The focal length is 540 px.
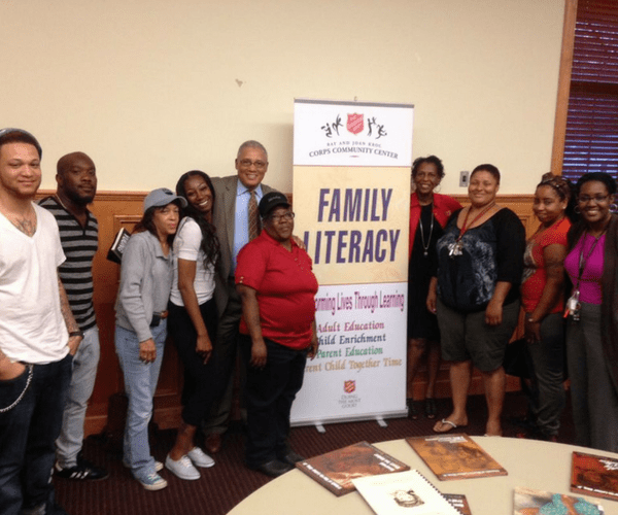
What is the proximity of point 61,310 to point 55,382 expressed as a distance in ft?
0.89

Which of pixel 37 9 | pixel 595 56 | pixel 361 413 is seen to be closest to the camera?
pixel 37 9

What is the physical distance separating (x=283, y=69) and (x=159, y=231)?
54.6 inches

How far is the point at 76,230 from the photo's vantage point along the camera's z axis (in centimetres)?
233

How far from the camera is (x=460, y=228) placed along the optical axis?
9.81 ft

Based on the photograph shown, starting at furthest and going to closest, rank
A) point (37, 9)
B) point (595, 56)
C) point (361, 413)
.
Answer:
point (595, 56)
point (361, 413)
point (37, 9)

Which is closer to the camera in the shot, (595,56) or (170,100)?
(170,100)

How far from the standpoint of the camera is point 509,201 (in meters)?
3.72

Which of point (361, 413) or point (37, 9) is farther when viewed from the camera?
point (361, 413)

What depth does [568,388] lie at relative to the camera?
3883 millimetres

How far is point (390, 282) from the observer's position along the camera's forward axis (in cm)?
328

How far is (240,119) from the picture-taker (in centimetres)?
317

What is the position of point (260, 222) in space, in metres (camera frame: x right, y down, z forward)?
(-0.26, -0.18, 2.89)

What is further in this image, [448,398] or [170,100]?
[448,398]

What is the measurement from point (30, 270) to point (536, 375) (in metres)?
2.57

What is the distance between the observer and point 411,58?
11.3 feet

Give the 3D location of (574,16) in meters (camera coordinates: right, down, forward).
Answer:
(1.80, -1.63, 3.68)

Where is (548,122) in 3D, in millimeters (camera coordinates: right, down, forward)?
(1667, -943, 3777)

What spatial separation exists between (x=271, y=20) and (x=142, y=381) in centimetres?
212

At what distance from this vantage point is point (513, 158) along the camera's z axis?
12.3 feet

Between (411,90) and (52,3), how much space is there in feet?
6.91

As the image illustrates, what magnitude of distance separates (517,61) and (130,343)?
3.04 metres

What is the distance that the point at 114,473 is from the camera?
267 centimetres
